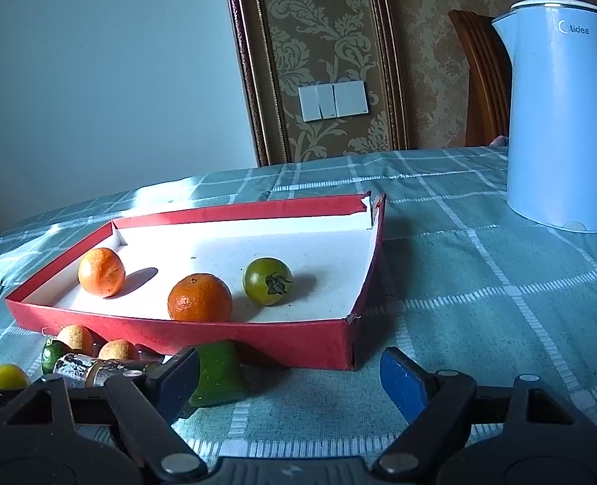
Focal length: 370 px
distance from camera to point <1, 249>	56 cm.
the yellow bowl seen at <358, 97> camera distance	Yellow bowl not visible.
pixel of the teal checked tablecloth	<493, 291>
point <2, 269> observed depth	45 cm.
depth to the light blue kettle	27 cm.
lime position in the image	<216, 374>
